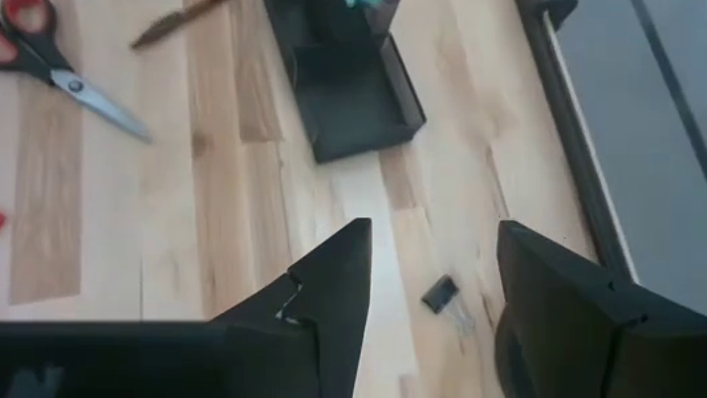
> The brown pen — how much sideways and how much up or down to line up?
221 mm left and 44 mm up
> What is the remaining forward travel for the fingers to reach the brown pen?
364 mm
